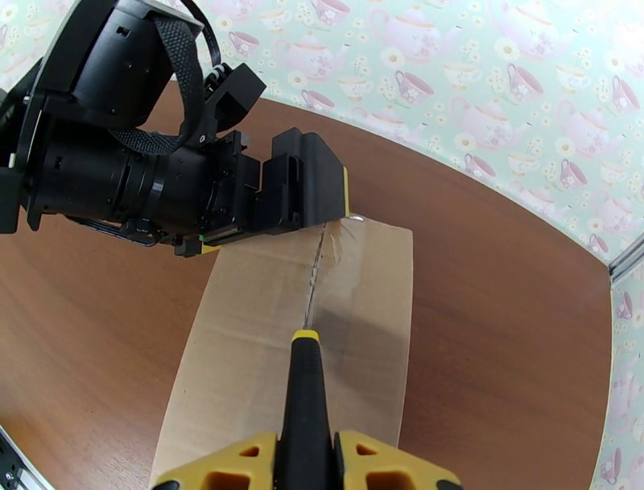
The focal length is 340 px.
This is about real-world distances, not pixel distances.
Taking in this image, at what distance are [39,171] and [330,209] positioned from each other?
16.8cm

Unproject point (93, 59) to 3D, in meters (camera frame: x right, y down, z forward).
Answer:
(-0.091, -0.089, 0.097)

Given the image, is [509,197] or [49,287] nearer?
[49,287]

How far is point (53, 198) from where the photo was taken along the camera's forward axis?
0.129 meters

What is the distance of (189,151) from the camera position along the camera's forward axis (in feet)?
0.608

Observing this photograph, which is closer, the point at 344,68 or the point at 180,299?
the point at 180,299

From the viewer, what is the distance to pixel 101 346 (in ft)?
1.097

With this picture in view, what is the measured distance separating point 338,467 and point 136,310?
36.1 centimetres

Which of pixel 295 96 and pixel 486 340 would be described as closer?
pixel 486 340

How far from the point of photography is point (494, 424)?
326 millimetres

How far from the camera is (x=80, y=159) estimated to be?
130 mm

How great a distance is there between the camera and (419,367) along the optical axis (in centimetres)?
35.8

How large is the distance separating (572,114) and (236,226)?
53.0 centimetres

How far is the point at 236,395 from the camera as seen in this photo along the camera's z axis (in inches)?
6.32

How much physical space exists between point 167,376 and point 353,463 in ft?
1.035

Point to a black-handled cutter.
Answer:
(306,386)

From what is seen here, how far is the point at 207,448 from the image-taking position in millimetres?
145

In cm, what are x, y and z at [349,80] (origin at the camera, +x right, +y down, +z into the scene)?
(6.8, -32.6, 51.3)
